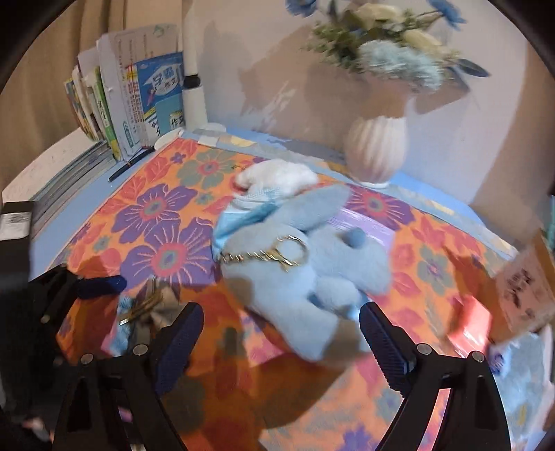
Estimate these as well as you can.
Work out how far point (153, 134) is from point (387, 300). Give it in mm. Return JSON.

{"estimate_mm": 518}

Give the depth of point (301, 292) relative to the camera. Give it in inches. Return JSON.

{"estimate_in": 5.2}

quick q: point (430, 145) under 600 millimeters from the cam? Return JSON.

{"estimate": true}

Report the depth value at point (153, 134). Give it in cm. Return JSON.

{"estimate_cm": 36.4}

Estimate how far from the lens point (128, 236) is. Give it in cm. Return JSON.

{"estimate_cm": 20.8}

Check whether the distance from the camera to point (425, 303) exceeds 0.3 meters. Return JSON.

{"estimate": false}

